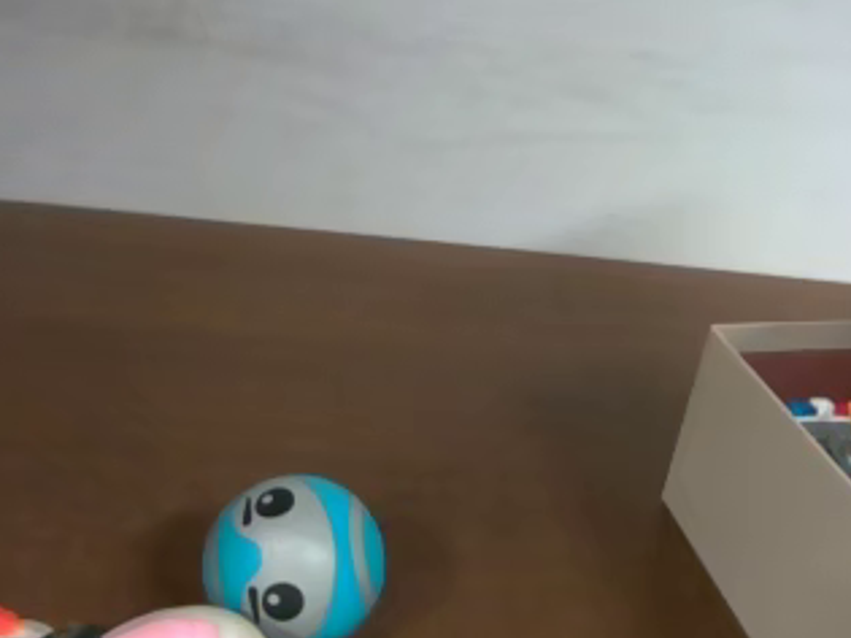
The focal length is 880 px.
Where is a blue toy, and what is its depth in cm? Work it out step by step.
Position in the image: (293, 566)
Edges: (227, 508), (368, 608)
Size in the image = sqrt((368 - 227)**2 + (608 - 508)**2) = 173 px
Real size ~ 5.5 cm
Distance from the camera = focal length * real size / size in the image = 880 * 5.5 / 173 = 28.0 cm
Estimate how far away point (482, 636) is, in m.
0.322
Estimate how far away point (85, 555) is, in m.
0.325
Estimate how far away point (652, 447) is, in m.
0.443
